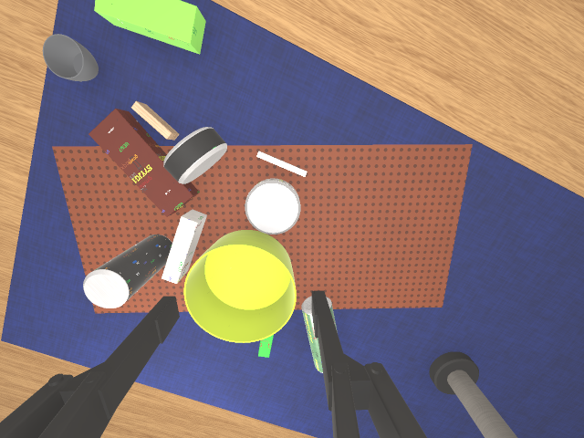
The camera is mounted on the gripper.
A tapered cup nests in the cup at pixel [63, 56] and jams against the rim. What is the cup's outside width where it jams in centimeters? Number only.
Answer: 4.7
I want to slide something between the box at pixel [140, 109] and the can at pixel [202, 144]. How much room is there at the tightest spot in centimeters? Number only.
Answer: 2.9
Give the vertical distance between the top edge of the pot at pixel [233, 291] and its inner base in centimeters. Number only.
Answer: 7.3
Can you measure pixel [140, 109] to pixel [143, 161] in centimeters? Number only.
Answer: 6.9
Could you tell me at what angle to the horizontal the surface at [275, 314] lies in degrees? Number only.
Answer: 86
